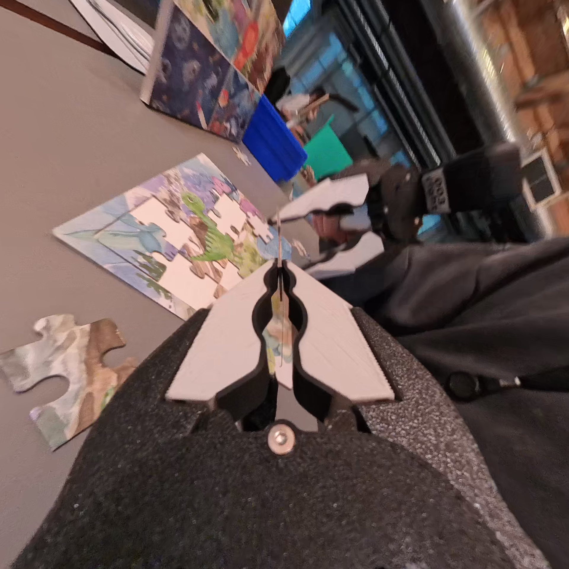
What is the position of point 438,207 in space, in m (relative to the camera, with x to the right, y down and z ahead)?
(0.146, -0.073, 0.226)

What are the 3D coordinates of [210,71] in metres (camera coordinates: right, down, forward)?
(-0.116, -0.332, 0.372)

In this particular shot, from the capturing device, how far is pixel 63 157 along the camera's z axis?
17.3cm

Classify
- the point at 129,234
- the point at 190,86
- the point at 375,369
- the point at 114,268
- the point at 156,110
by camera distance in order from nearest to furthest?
the point at 375,369, the point at 114,268, the point at 129,234, the point at 156,110, the point at 190,86

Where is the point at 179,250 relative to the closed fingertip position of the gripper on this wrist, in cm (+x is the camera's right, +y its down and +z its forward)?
(-9.5, -1.6, 6.3)

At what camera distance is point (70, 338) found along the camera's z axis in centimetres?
11.9

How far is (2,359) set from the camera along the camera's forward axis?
9.8 cm

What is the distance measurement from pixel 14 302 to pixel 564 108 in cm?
488.5

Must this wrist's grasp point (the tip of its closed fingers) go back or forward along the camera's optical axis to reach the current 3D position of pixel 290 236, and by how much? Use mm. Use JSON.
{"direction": "forward", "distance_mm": 351}

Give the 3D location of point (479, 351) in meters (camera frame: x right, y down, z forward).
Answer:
(0.223, 0.077, 0.273)

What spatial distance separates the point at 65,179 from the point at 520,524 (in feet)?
1.321

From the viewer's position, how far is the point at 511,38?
114.37 inches

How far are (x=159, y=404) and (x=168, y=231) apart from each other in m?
0.191

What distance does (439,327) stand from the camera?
0.361 metres

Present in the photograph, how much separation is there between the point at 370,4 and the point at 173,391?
6084 millimetres

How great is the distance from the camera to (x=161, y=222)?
0.718 ft

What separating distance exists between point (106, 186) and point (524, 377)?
16.21 inches

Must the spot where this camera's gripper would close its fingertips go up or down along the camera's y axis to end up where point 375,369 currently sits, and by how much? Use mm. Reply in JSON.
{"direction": "down", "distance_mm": 40}

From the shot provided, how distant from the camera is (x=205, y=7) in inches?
11.95

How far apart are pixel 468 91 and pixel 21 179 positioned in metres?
4.420

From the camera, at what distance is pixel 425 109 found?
4.293m

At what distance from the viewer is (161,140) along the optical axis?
11.75 inches

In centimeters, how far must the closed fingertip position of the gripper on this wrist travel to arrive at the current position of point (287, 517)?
12.4

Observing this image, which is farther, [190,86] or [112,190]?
[190,86]

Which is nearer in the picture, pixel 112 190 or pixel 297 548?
pixel 297 548

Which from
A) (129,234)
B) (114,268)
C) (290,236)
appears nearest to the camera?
(114,268)

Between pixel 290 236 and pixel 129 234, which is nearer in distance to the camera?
pixel 129 234
